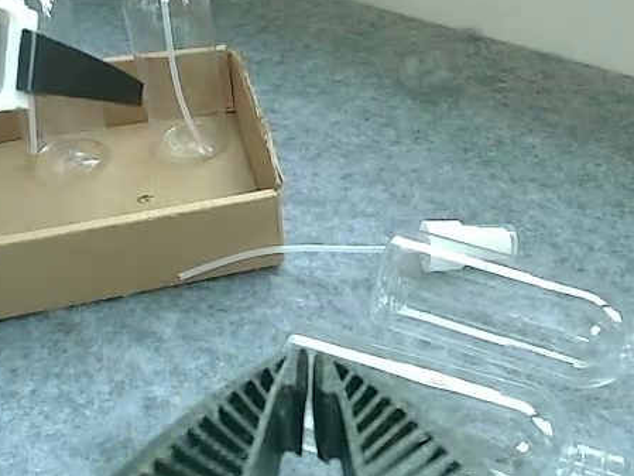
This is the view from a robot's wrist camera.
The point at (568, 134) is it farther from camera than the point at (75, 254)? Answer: Yes
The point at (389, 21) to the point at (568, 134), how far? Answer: My estimate is 18.6 centimeters.
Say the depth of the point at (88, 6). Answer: Somewhere near 52.4 centimeters.
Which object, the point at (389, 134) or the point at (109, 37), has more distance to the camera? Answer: Probably the point at (109, 37).
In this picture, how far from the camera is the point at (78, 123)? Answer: Approximately 35.2 centimeters.
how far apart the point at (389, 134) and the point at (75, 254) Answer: About 19.1 centimeters apart.
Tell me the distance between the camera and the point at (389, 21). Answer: The point at (389, 21) sits about 48.8 centimeters away.
